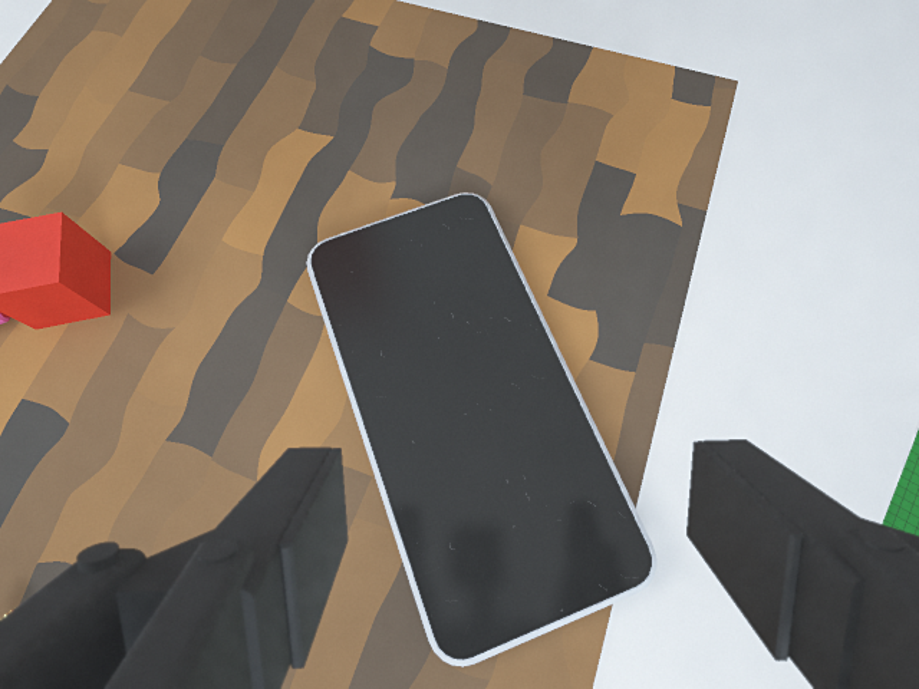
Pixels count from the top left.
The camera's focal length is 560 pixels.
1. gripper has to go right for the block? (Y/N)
N
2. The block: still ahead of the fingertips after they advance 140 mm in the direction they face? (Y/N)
N
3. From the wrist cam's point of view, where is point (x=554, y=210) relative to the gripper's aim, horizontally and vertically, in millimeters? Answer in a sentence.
The move is 27 mm to the right and 56 mm up.
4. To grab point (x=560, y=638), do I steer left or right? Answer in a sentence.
I'd say right.
